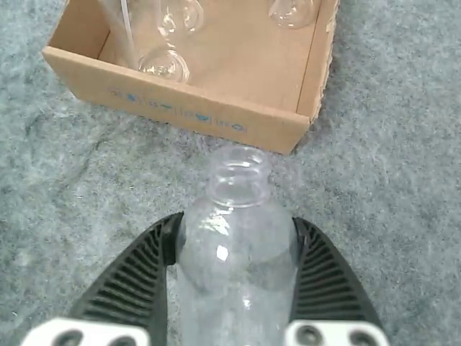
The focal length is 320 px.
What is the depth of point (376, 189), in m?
0.22
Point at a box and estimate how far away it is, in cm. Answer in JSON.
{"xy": [181, 119], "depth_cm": 21.0}
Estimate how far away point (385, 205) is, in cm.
21.4
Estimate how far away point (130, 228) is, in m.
0.20
